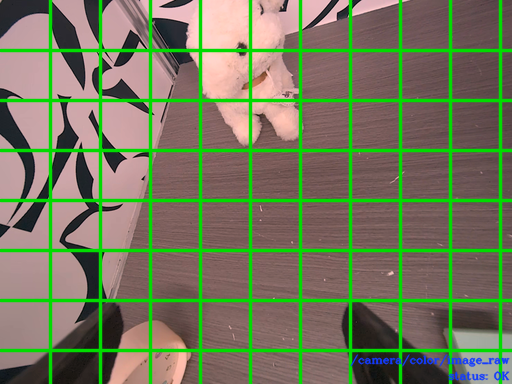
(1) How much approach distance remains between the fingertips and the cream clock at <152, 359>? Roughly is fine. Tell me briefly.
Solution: About 84 millimetres, forward only.
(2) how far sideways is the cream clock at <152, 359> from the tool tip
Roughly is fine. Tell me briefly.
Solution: 83 millimetres to the left, approximately.
